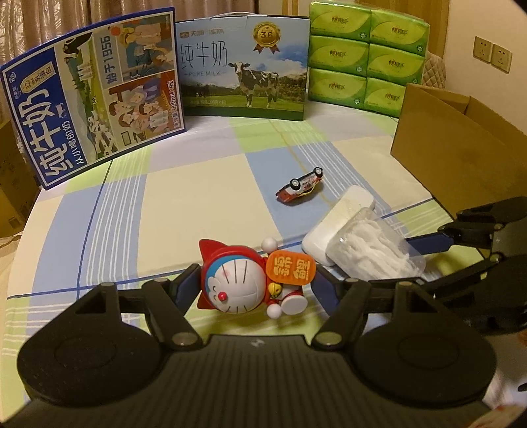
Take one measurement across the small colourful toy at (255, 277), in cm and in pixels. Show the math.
True size: about 6.4 cm
Endpoints: (201, 276), (312, 279)
Size in pixels = sqrt((312 - 201)^2 + (279 - 276)^2) = 111 px
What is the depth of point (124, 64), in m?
0.27
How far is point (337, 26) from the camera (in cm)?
38.7
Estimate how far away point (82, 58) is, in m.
0.23
